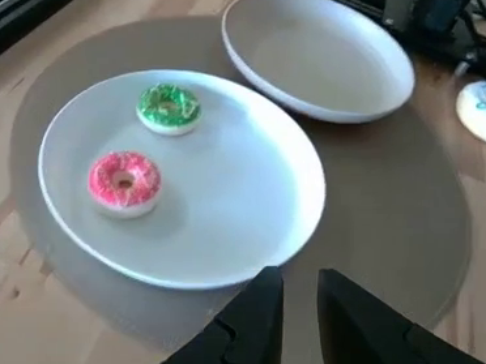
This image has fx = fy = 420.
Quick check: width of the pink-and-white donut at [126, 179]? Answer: About 4.6 centimetres across.
